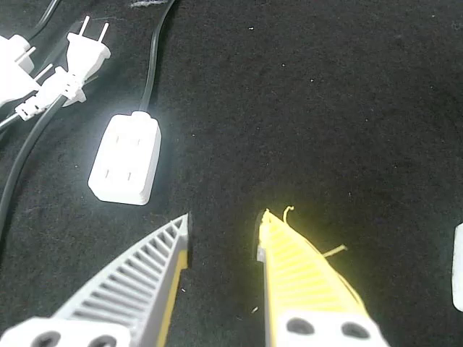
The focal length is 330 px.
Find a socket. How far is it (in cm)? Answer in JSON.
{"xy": [124, 168], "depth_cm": 17.5}
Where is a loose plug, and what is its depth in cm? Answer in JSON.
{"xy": [87, 45], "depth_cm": 19.6}
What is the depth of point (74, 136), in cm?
20.4
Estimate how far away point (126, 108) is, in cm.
21.3
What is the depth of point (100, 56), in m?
0.198
